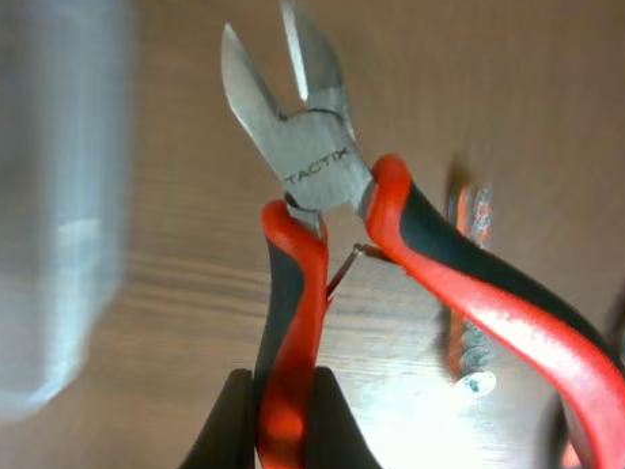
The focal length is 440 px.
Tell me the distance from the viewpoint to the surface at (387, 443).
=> 29.0 cm
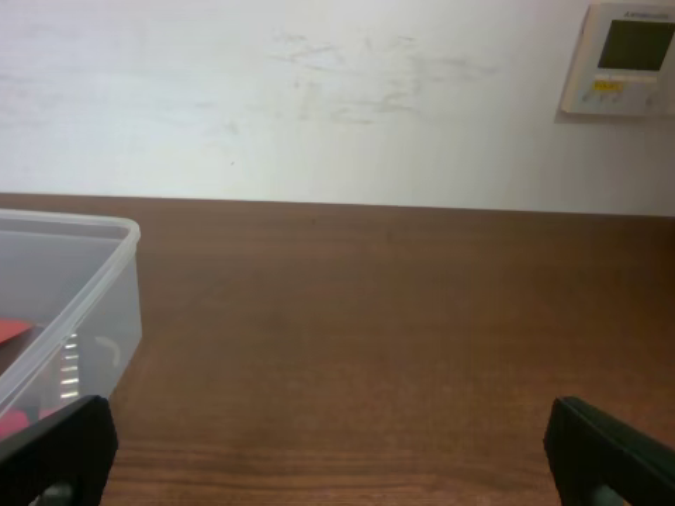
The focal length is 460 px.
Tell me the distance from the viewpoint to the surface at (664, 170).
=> 65.8 cm
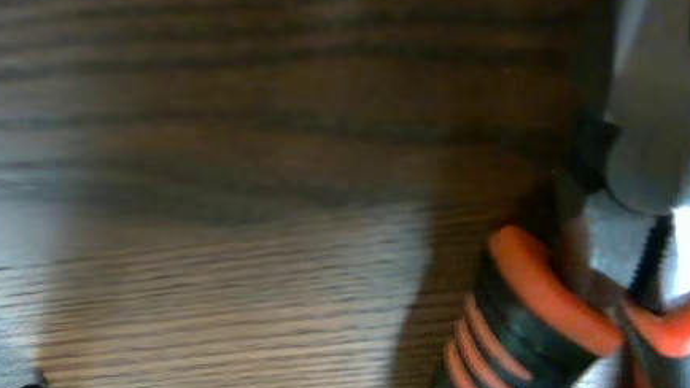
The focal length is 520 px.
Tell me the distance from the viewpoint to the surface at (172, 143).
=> 6.7 cm
